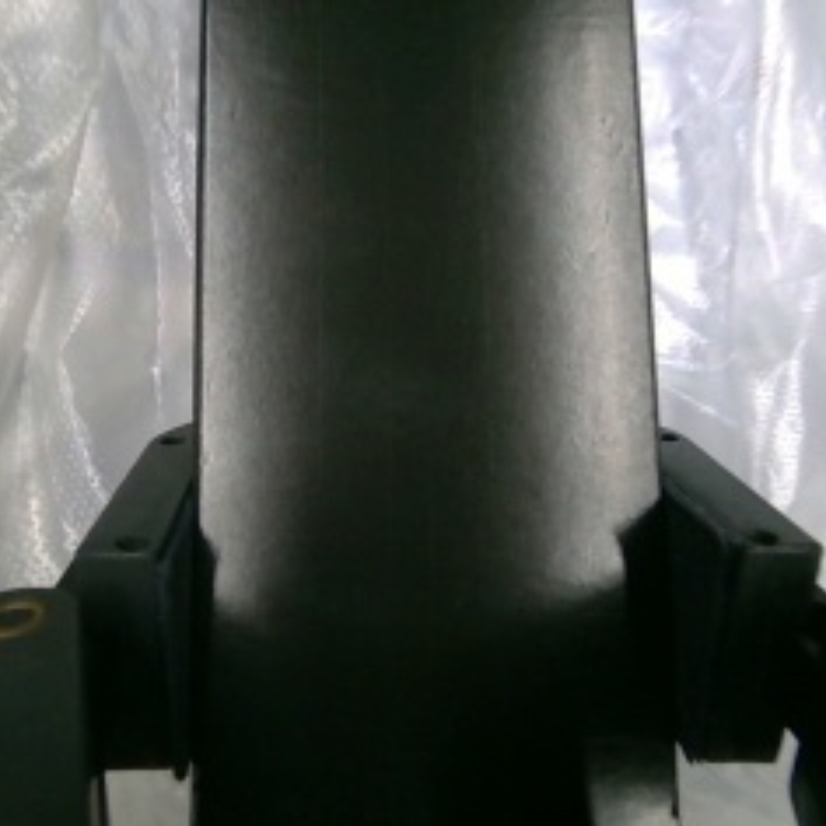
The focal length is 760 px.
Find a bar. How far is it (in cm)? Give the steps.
Pixel: (421, 351)
Endpoints: (204, 420), (656, 420)
Size in the image = 656 − 204 = 452 px
Real size ≈ 4.8 cm
Depth = focal length × real size ÷ size in the image = 760 × 4.8 ÷ 452 = 8.1 cm
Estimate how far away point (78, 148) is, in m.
0.130
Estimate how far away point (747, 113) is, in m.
0.148
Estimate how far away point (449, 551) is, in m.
0.078
